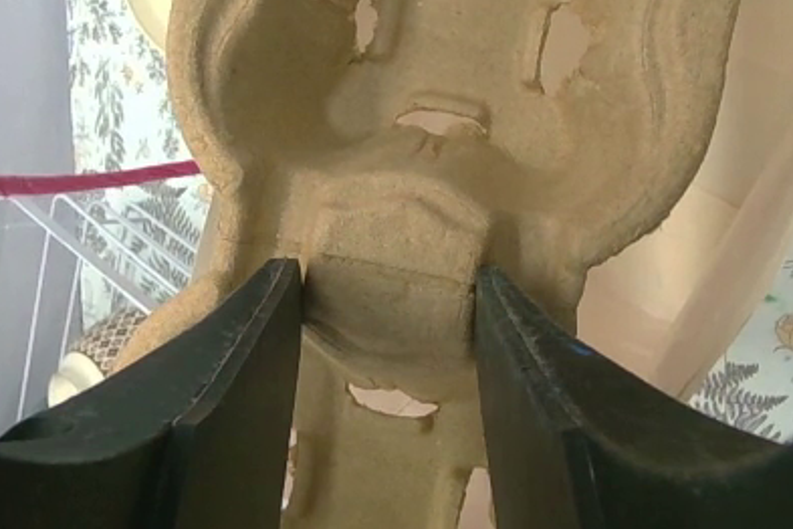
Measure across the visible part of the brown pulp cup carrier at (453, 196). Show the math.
Physical size: about 8.5 cm
Opposite edges: (190, 149), (647, 232)
Apparent size = sqrt((647 - 190)^2 + (232 - 149)^2) = 464 px
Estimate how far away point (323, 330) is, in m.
0.148
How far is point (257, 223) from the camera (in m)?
0.151
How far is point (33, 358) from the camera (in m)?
0.649
